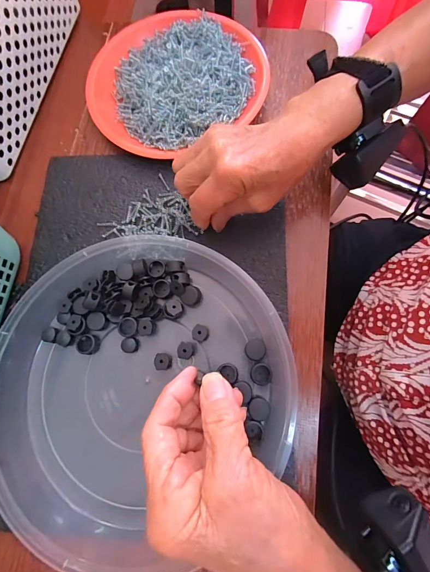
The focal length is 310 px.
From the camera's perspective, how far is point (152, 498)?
159mm

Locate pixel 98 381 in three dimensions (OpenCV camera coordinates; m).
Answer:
(-0.100, 0.081, 0.276)

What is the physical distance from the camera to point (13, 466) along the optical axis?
25.7 cm

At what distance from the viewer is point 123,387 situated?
273mm

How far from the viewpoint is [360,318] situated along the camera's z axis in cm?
34.7

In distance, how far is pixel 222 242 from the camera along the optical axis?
0.29 m

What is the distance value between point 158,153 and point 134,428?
0.25m

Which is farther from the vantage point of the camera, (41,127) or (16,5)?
(41,127)

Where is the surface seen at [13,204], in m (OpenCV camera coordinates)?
(-0.216, -0.089, 0.327)

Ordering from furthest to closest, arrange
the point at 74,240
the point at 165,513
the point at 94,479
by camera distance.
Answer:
the point at 74,240
the point at 94,479
the point at 165,513

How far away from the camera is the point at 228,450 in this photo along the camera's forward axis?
168 millimetres

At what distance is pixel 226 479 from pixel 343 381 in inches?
10.01

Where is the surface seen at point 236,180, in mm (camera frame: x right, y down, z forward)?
(15, -77, 215)

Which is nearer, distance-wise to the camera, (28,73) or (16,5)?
(16,5)

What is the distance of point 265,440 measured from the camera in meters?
0.25

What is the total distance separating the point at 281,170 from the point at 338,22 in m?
1.09

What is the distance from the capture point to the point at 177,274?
0.895 ft

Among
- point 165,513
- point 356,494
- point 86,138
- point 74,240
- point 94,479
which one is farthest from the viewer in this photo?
point 356,494

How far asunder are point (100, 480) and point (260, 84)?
399 millimetres

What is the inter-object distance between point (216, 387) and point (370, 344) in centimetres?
20.4

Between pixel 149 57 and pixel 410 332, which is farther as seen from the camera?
pixel 149 57

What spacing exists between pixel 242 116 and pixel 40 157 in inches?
9.05

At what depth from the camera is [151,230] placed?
0.973ft
